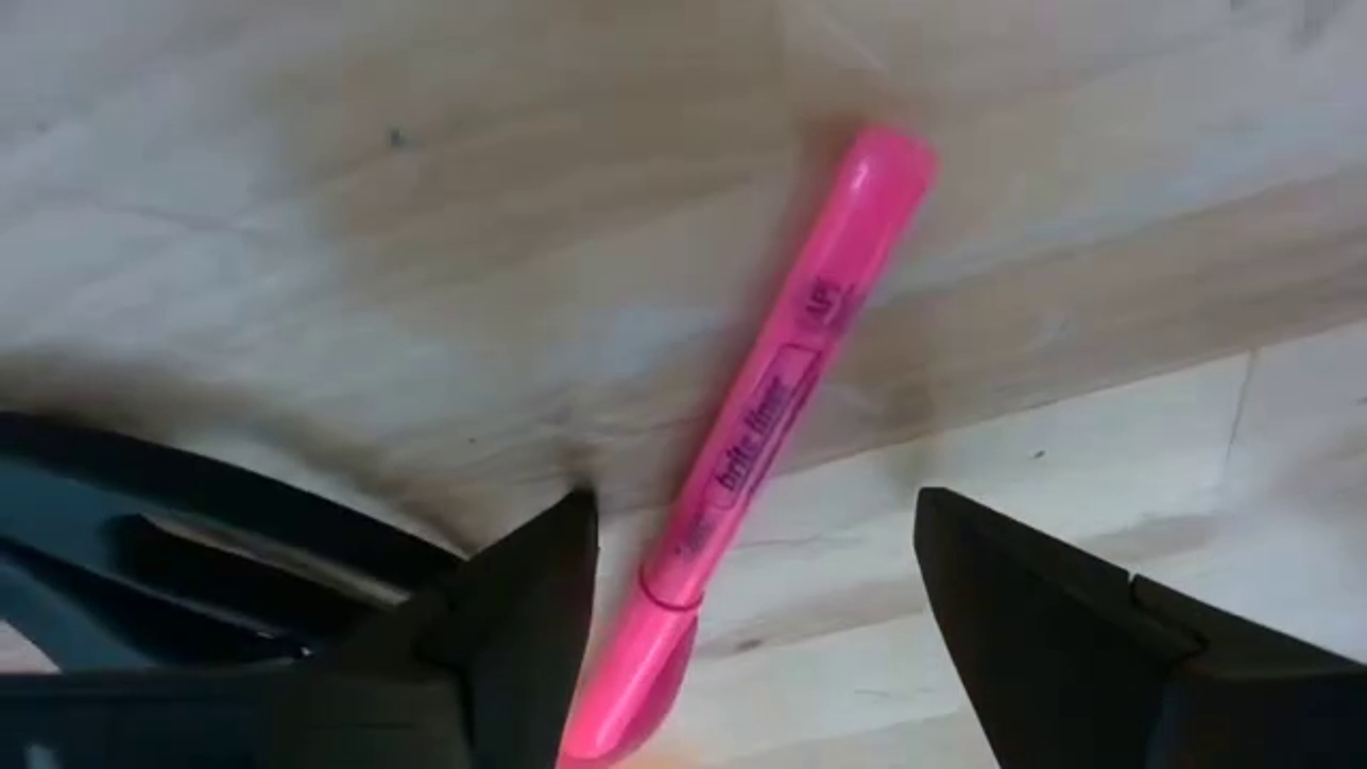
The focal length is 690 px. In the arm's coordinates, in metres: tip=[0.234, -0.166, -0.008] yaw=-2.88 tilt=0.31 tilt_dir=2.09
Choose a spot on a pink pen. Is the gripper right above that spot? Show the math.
Pink pen: at (774, 417)
Where the gripper would land: (751, 503)
Offset right in the image ~ 0.001 m
Offset up in the image ~ 0.023 m
Image right, in the arm's axes = (cos(yaw), sin(yaw)) = (cos(-2.88), sin(-2.88)) = (-0.966, -0.259)
Image up, in the arm's axes = (-sin(yaw), cos(yaw)) = (0.259, -0.966)
Move = offset right * image right + offset up * image up = 0.001 * (-0.966, -0.259) + 0.023 * (0.259, -0.966) = (0.005, -0.022) m
Target = tip + move = (0.234, -0.166) + (0.005, -0.022) = (0.239, -0.188) m
Distance to move = sqrt(0.005**2 + (-0.022)**2) = 0.023 m
Lined up (within 0.02 m)? 0.023 >= 0.02, so no
